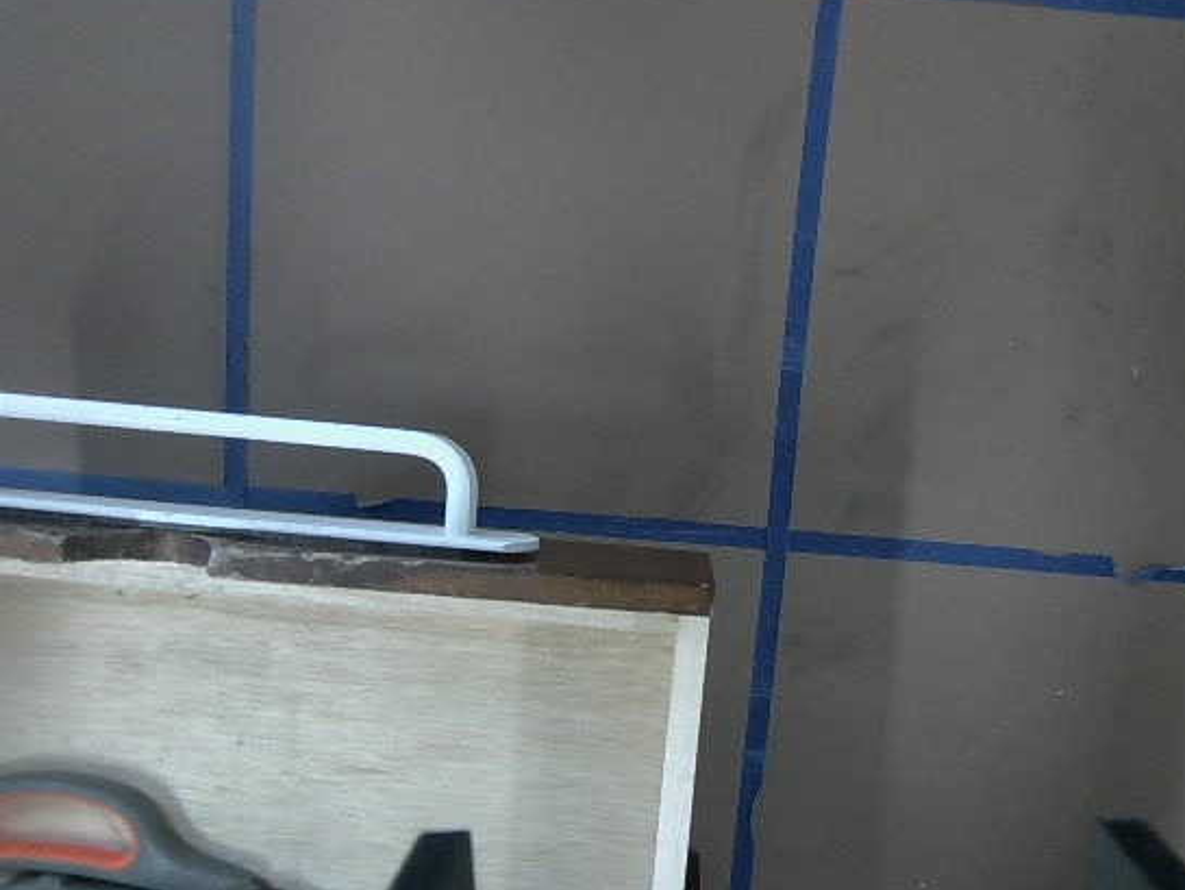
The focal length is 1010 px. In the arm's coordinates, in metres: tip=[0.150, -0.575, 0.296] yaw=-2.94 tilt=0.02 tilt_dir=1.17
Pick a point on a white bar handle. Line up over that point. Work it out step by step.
White bar handle: at (16, 408)
Spot straight below the gripper: (737, 529)
Gap right in the image: about -0.222 m
Gap up in the image: about 0.066 m
Image right, in the arm's axes = (cos(yaw), sin(yaw)) = (cos(-2.94), sin(-2.94)) = (-0.980, -0.200)
Image up, in the arm's axes = (-sin(yaw), cos(yaw)) = (0.200, -0.980)
Move = gap right * image right + gap up * image up = -0.222 * (-0.980, -0.200) + 0.066 * (0.200, -0.980) = (0.231, -0.020) m
New position = tip + move = (0.150, -0.575) + (0.231, -0.020) = (0.381, -0.595) m
Distance to move = sqrt(0.231^2 + (-0.020)^2) = 0.232 m
Already lined up (within 0.02 m)? 0.232 >= 0.02, so no
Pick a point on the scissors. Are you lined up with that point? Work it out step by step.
Scissors: at (109, 882)
Spot straight below the gripper: (737, 529)
Gap right in the image: about -0.220 m
Gap up in the image: about -0.099 m
Image right, in the arm's axes = (cos(yaw), sin(yaw)) = (cos(-2.94), sin(-2.94)) = (-0.980, -0.200)
Image up, in the arm's axes = (-sin(yaw), cos(yaw)) = (0.200, -0.980)
Move = gap right * image right + gap up * image up = -0.220 * (-0.980, -0.200) + (-0.099) * (0.200, -0.980) = (0.196, 0.141) m
New position = tip + move = (0.150, -0.575) + (0.196, 0.141) = (0.346, -0.434) m
Distance to move = sqrt(0.196^2 + 0.141^2) = 0.241 m
Lined up (within 0.02 m)? 0.241 >= 0.02, so no
